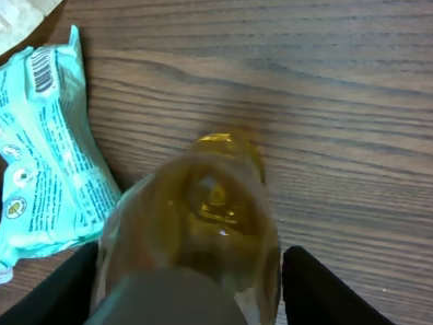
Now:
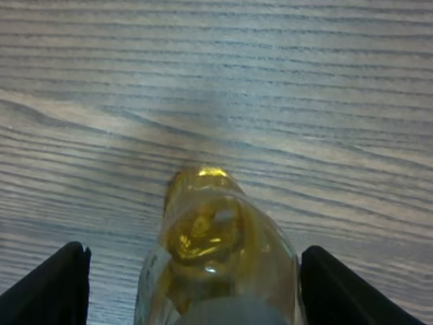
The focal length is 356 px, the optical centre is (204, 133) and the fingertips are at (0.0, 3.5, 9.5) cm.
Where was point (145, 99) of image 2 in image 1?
[295, 48]
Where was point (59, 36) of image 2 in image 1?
out of view
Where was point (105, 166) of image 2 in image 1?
[247, 122]
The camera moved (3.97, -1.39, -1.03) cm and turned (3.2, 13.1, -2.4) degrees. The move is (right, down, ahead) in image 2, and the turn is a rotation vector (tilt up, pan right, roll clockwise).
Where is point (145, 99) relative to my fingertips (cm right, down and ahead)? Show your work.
Same point in image 1: (295, 48)
Lens distortion: small
With the camera's turn undone = (295, 48) rotated by (-3.2, -13.1, 2.4) degrees = (214, 73)
Disparity in x = 214 - 145 = 69 px
Pixels from centre = 214 - 204 = 10 px
Depth = (focal length * move right - pixels from centre * move ahead) / disparity = (356 * 3.97 - 10 * (-1.03)) / 69 = (1413.32 - (-10.3)) / 69 = 1423.62 / 69 = 20.6 cm
Right of the camera = (x - centre x) * depth / focal length = (145 - 204) * 20.6 / 356 = -3.4 cm
Down from the camera = (y - centre y) * depth / focal length = (99 - 133) * 20.6 / 356 = -2.0 cm
From the fingertips = (right, down, depth) - fingertips = (-3.4, -2.0, 20.6) - (0.0, 3.5, 9.5) = (-3.4, -5.5, 11.1) cm
Would the fingertips close on that exact spot? no
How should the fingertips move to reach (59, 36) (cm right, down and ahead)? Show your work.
Same point in image 1: out of view, so can't triangulate
Depth ~ 20.9 cm
Right of the camera = (x - centre x) * depth / focal length = (59 - 204) * 20.9 / 356 = -8.5 cm
Down from the camera = (y - centre y) * depth / focal length = (36 - 133) * 20.9 / 356 = -5.7 cm
From the fingertips = (right, down, depth) - fingertips = (-8.5, -5.7, 20.9) - (0.0, 3.5, 9.5) = (-8.5, -9.2, 11.4) cm
Would the fingertips close on that exact spot? no
